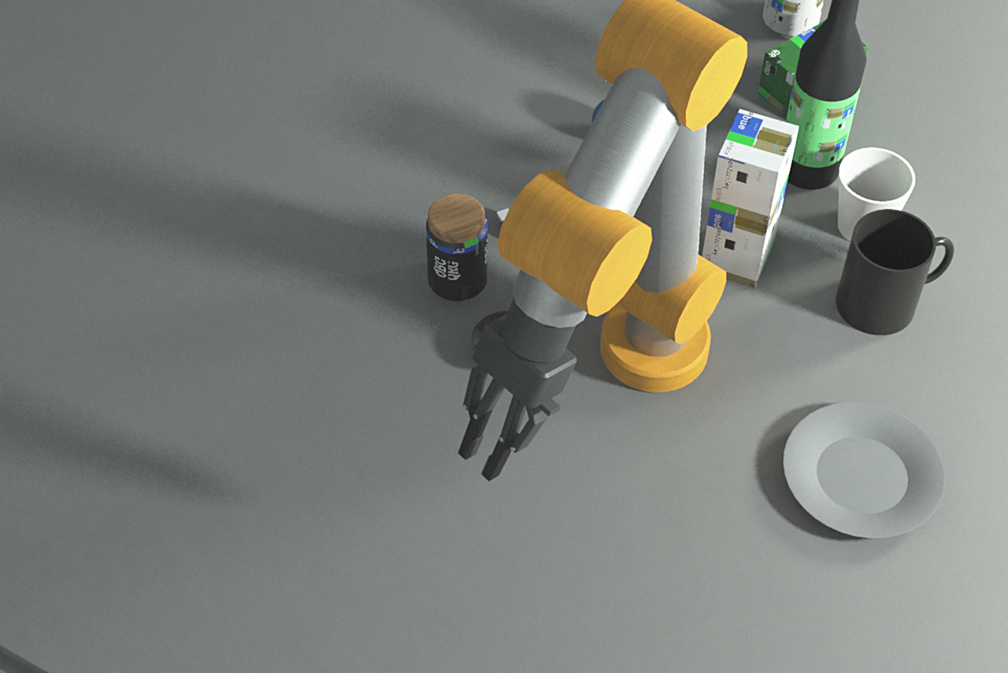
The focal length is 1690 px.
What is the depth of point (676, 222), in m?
1.668
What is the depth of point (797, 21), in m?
2.200
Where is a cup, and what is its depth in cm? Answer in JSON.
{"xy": [872, 184], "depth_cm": 201.9}
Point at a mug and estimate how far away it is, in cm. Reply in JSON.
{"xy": [883, 289], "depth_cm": 186.6}
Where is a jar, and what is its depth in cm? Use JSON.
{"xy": [457, 247], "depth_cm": 187.4}
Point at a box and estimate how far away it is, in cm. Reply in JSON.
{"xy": [748, 195], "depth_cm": 185.8}
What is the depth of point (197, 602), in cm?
171.7
